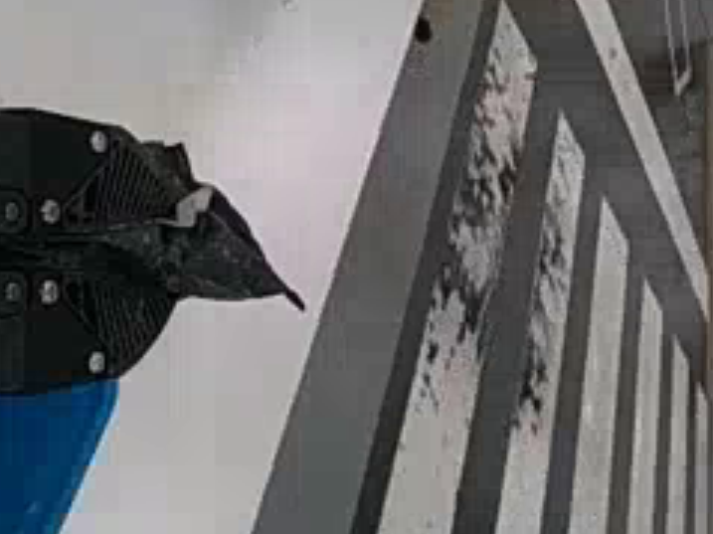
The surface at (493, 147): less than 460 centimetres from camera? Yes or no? Yes
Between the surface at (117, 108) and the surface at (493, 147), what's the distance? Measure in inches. The distance is about 92.7 inches.
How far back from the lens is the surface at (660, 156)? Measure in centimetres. About 516.3 centimetres.
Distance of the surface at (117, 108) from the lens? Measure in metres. 0.369 metres.
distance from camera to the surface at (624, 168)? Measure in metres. Depth: 4.193 metres.
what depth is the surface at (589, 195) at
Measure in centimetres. 351.6 centimetres.
